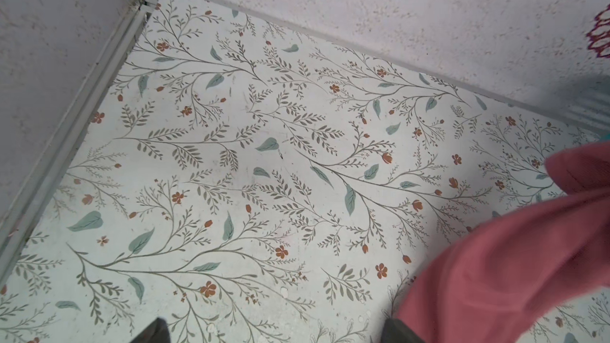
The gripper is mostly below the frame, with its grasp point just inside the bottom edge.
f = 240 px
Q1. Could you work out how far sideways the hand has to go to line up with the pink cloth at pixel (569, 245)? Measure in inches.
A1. Should be 11.3 in right.

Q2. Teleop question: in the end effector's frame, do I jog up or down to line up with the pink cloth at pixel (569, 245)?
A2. Move the gripper down.

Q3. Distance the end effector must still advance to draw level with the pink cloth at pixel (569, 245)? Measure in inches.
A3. Approximately 5.0 in.

